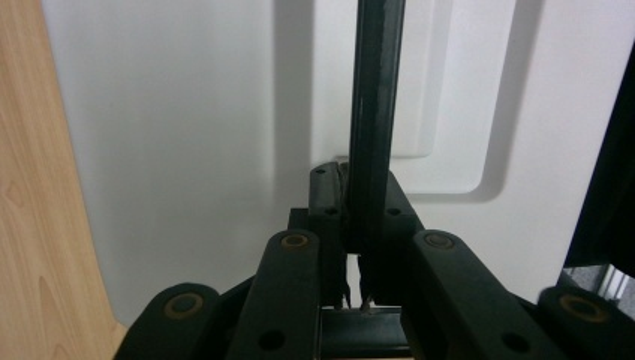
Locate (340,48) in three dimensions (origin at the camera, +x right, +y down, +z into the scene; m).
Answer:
(0.010, -0.060, 0.148)

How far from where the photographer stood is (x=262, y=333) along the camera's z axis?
5.1 centimetres

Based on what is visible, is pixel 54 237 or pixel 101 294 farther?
pixel 101 294

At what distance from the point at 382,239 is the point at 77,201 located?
0.890 feet

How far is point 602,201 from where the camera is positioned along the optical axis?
0.961 feet

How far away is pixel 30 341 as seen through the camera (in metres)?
0.30

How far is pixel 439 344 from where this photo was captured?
0.06m

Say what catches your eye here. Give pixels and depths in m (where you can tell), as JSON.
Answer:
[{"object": "white lid", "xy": [186, 150]}, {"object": "black handle bar", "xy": [375, 113], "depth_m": 0.074}]

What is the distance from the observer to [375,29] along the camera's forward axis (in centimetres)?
7.0

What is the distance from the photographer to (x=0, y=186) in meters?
0.25

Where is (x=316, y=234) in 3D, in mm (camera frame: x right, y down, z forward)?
(0, 14, 83)

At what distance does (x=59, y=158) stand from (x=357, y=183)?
0.26 metres

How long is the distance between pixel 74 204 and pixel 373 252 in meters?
0.27

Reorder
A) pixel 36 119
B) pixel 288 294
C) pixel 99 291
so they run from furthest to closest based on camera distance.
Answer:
pixel 99 291 > pixel 36 119 > pixel 288 294

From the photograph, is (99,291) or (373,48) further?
(99,291)

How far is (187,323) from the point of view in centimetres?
5.5

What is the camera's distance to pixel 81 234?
10.46 inches

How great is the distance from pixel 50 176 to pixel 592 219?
46.7cm
